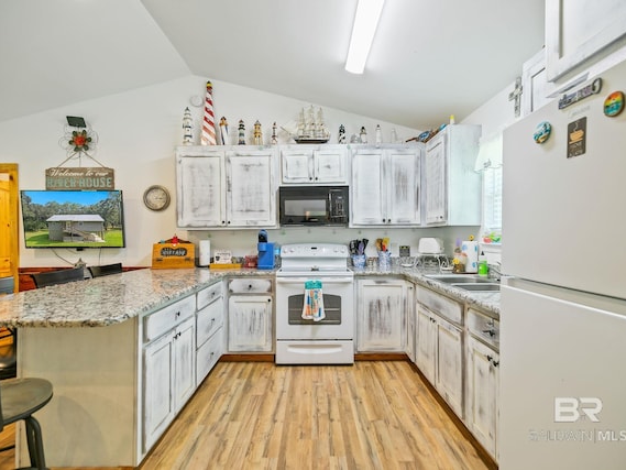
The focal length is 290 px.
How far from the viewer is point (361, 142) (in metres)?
3.41

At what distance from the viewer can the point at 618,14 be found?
78 cm

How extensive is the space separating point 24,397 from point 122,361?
38cm

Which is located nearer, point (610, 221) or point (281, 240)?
point (610, 221)

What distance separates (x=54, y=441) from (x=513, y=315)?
231 centimetres

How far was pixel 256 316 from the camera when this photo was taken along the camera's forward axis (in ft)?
9.81

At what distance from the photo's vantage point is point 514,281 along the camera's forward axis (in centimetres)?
116

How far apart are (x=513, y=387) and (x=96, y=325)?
1.73 metres

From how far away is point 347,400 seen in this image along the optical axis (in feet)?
7.51

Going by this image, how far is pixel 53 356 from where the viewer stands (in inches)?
60.8

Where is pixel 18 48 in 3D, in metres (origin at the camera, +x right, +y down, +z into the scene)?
(-2.65, -1.67, 2.63)

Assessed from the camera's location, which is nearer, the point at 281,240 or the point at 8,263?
the point at 281,240

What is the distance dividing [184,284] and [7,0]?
97.6 inches

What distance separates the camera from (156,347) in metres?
1.73

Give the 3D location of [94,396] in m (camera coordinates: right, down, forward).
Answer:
(-1.16, 0.85, 1.55)

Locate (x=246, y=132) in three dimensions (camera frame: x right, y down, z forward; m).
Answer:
(-0.81, -1.26, 3.60)

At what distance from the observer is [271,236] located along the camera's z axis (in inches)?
142

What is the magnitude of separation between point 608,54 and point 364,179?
2424 millimetres

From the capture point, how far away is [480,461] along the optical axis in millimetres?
1678

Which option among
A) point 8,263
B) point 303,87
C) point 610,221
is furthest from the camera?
point 8,263

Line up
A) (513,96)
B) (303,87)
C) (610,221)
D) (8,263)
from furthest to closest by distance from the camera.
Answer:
(8,263) > (303,87) > (513,96) > (610,221)

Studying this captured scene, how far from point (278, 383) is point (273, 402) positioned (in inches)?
11.5

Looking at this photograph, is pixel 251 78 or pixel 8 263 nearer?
pixel 251 78
